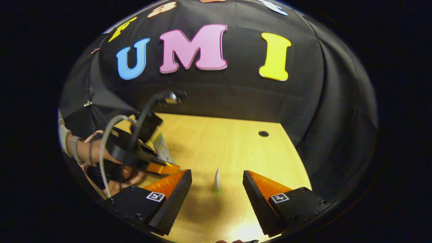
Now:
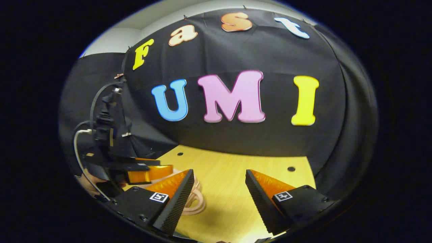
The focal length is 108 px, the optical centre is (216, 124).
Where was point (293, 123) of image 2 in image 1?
[261, 74]
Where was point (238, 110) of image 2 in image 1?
[197, 57]
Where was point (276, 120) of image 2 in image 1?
[241, 71]
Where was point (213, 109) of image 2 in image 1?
[170, 59]
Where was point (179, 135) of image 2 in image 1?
[137, 99]
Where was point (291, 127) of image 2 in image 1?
[259, 79]
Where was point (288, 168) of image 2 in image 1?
[259, 133]
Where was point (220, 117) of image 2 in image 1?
[177, 66]
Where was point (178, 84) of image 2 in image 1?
[141, 43]
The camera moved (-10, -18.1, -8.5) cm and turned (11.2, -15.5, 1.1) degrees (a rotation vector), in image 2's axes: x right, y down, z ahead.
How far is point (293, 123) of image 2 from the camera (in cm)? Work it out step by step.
Same point in image 1: (261, 74)
Lens distortion: too large to triangulate
Depth by eye ≈ 50.5 cm
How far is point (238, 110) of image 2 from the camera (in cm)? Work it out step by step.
Same point in image 1: (197, 57)
Lens distortion: too large to triangulate
Depth by eye ≈ 59.3 cm
